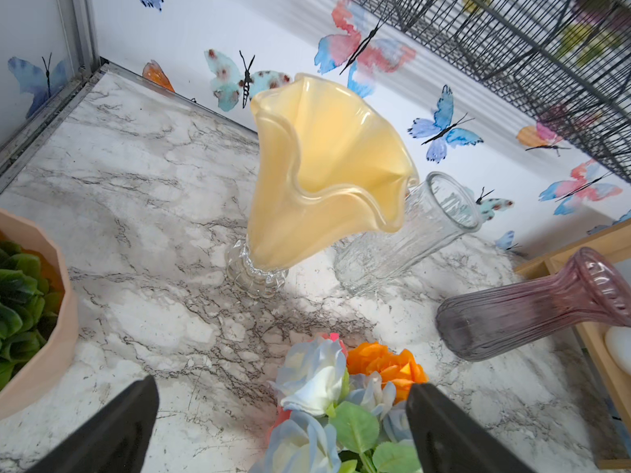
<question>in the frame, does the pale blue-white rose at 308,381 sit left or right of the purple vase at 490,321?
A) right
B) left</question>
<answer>B</answer>
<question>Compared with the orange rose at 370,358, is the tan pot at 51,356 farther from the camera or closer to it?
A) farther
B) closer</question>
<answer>B</answer>
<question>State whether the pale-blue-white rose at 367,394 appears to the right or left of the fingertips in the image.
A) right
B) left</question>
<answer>A</answer>
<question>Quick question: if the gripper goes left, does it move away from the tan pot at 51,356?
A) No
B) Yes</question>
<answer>A</answer>
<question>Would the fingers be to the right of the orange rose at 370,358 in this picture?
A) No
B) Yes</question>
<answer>A</answer>
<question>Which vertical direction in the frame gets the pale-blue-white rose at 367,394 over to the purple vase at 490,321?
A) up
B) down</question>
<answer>A</answer>
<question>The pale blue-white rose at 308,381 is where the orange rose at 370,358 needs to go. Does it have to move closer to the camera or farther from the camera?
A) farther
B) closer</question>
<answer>B</answer>
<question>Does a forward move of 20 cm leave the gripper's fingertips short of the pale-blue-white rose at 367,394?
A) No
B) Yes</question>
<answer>A</answer>
